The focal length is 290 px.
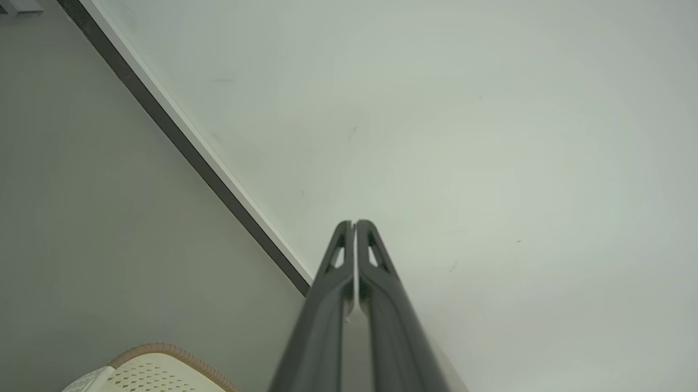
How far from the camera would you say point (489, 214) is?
63.6cm

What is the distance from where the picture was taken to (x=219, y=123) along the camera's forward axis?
60.5 centimetres

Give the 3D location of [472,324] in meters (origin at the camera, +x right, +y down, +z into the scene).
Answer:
(0.362, 0.376, 0.824)

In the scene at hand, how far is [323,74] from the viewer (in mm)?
531

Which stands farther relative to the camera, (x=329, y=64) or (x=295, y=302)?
(x=295, y=302)

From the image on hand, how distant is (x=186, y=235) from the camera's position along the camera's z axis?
58.6 centimetres

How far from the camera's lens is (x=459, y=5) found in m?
0.46

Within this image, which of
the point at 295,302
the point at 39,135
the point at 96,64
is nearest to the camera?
the point at 39,135

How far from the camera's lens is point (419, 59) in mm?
500

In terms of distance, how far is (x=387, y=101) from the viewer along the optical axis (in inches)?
21.38

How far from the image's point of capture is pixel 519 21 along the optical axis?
45.6cm

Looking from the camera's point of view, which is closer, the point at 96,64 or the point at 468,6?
the point at 468,6

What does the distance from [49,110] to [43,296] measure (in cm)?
29.6

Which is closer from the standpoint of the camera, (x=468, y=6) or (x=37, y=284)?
(x=37, y=284)

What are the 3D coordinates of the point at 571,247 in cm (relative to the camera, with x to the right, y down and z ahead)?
(51.6, 12.0, 65.1)

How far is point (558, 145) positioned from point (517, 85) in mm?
150

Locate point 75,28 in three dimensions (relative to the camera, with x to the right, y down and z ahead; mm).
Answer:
(-515, -317, 520)

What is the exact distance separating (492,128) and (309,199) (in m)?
0.41

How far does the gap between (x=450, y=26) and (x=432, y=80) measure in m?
0.09

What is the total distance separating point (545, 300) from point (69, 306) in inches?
38.95

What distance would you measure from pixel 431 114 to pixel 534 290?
54.7 centimetres

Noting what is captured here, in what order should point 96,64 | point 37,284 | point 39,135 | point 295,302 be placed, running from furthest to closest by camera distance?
point 295,302
point 96,64
point 39,135
point 37,284

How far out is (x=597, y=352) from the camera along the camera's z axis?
2.689ft
